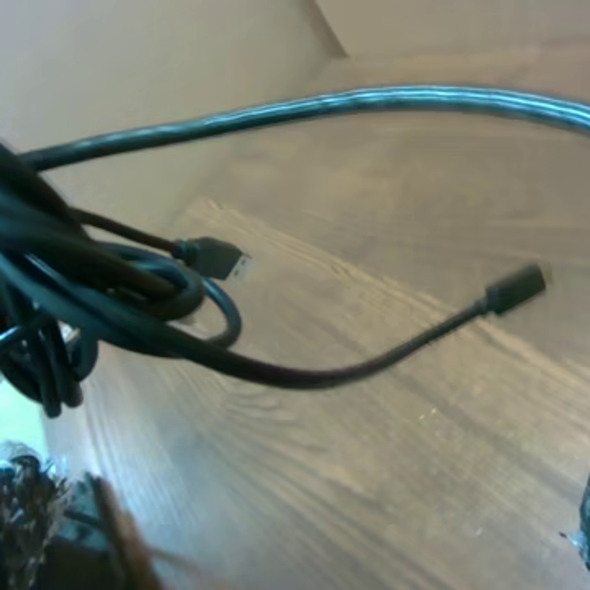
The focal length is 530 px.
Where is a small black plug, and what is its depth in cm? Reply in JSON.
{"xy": [521, 285], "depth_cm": 44.5}
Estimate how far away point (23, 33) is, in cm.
79.6
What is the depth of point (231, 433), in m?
0.53
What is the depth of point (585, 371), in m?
0.37
